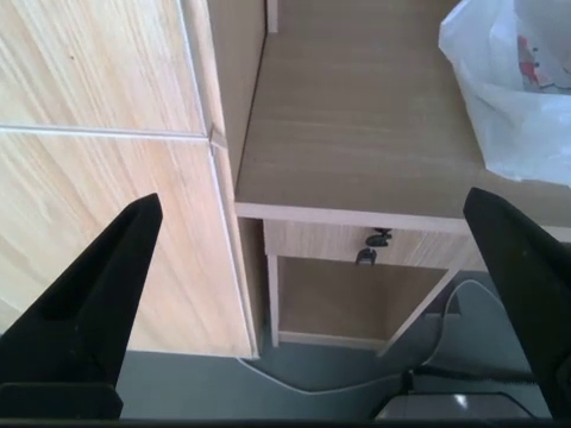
Question: How far does point (438, 334) lie from the point of view of this shot in inches? Roughly is fine.
Answer: 40

Question: Pick the nearer of point (326, 57) and point (444, 245).
Answer: point (444, 245)

Question: For this image, determine the depth of point (306, 155). Report lengths in inches. Roughly is fine.
Answer: 18

Question: Taking 3.3 inches as the threshold, is point (477, 219) beyond it from the camera? Write 1 for yes and 0 for no.
Answer: 1

Question: Camera-to-point (227, 106) range in inches? Roughly is fine.
Answer: 13

Question: Tell me if point (559, 222) is beyond 40 inches from the camera. Write 1 for yes and 0 for no.
Answer: 0

